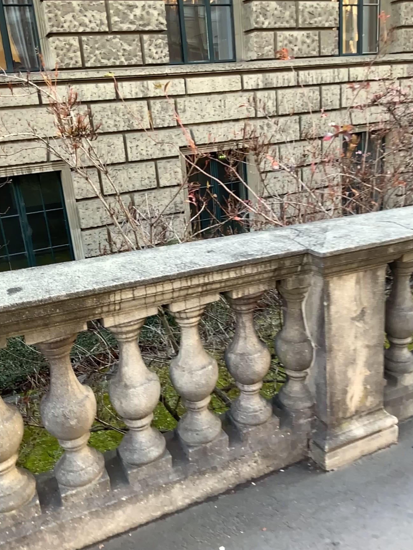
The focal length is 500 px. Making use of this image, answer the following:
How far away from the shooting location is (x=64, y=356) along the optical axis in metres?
1.80

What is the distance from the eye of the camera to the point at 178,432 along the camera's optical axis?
2.14m

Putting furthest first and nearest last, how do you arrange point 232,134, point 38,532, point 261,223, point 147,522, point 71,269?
point 232,134 > point 261,223 > point 147,522 > point 38,532 > point 71,269

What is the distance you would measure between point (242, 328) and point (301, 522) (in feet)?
2.57

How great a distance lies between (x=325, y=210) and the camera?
7.57ft

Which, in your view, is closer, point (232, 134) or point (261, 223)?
point (261, 223)

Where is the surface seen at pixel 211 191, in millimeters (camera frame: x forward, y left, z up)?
(2762, -27, 466)

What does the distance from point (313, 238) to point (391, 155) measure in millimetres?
1039

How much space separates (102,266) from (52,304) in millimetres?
237

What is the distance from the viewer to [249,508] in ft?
6.77

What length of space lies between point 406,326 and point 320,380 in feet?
1.94

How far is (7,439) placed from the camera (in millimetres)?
1748

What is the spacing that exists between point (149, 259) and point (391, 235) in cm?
98

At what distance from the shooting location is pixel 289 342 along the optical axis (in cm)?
224

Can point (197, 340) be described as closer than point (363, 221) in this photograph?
Yes

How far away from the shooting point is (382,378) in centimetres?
251

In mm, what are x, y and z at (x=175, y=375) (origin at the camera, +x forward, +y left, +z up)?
(2016, 122, -402)

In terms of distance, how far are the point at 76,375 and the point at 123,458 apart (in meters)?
0.39

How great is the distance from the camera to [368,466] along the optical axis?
7.43 ft

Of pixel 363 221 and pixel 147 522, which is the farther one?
pixel 363 221

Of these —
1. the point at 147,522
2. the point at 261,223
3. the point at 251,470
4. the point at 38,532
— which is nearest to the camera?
the point at 38,532

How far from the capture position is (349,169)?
8.07ft

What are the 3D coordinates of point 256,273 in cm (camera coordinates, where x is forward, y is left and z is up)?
(191, -19, 0)
